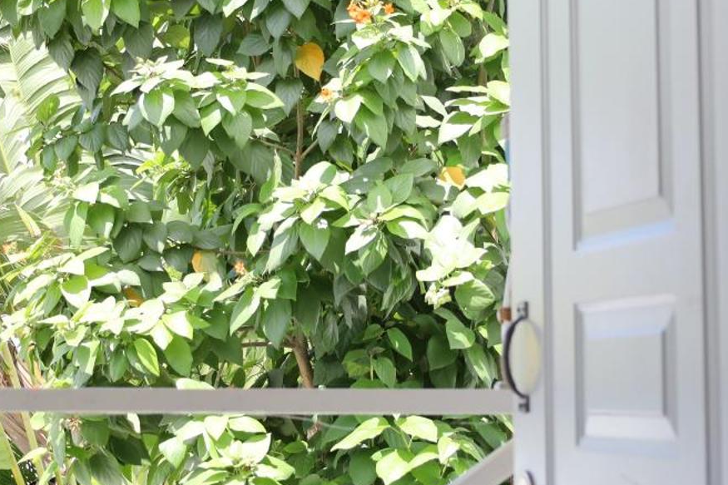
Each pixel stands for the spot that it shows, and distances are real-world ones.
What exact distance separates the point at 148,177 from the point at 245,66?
1.69 ft

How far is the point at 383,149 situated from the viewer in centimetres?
483

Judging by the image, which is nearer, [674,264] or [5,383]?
[674,264]

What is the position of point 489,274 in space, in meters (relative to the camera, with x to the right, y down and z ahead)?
(0.39, 0.10, 4.64)

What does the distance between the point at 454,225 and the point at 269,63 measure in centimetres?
96

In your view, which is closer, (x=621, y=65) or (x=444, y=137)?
(x=621, y=65)

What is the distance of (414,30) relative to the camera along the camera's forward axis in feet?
16.1

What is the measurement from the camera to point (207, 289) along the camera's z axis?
482 cm

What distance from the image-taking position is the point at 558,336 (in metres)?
2.08

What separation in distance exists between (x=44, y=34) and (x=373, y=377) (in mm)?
1608

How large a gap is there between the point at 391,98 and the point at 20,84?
156 centimetres

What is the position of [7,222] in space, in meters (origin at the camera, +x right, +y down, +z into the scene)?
(-1.34, -0.07, 5.55)

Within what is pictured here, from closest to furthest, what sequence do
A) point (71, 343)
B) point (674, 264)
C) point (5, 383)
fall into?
point (674, 264)
point (71, 343)
point (5, 383)

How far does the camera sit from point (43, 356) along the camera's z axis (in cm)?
488

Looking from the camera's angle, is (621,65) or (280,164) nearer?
(621,65)

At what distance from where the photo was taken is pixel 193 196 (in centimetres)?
505

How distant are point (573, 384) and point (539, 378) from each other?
0.13m

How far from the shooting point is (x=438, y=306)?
15.7ft

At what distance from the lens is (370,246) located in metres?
4.50

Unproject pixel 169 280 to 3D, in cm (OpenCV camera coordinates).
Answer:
(-64, 13, 493)

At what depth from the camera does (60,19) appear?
16.4ft

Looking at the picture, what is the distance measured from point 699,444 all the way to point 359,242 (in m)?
2.84

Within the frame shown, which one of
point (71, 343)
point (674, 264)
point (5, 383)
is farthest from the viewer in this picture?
point (5, 383)
